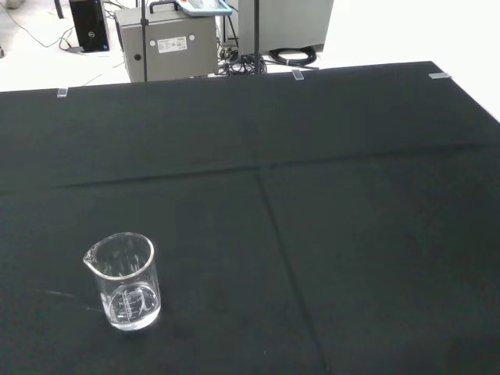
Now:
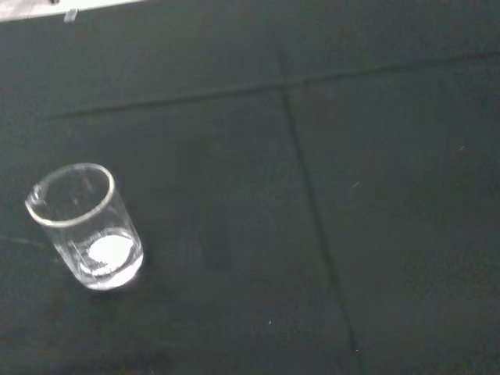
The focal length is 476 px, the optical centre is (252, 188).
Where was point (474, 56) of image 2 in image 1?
[395, 152]
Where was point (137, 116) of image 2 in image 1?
[138, 188]
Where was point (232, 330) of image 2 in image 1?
[236, 358]
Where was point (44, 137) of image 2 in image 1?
[58, 203]
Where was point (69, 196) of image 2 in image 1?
[111, 257]
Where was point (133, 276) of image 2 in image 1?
[154, 319]
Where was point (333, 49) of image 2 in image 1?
[291, 139]
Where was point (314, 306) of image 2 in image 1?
[294, 339]
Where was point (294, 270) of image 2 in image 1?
[277, 313]
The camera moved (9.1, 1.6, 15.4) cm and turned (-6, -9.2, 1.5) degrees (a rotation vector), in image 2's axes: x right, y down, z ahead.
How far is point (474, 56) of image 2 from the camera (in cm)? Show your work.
Match in image 1: (395, 152)
Lens distortion: small
With the camera's turn undone = (395, 152) rotated by (6, 9.2, -1.5) degrees = (484, 92)
Parallax in y = 92 − 56 = 36 px
Pixels from centre = 92 − 188 = -96 px
Depth = (focal length × move down − pixels from centre × move ahead) / parallax = (476 × 1.6 − (-96) × 15.4) / 36 = (761.6 − (-1478.4)) / 36 = 2240 / 36 = 62.2 cm
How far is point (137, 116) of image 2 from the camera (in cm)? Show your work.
Match in image 1: (138, 188)
Lens distortion: small
With the camera's turn undone = (138, 188) rotated by (6, 9.2, -1.5) degrees = (216, 140)
Parallax in x = 216 − 137 = 79 px
Pixels from centre = 216 − 252 = -36 px
Depth = (focal length × move right − pixels from centre × move ahead) / parallax = (476 × 9.1 − (-36) × 15.4) / 79 = (4331.6 − (-554.4)) / 79 = 4886 / 79 = 61.8 cm
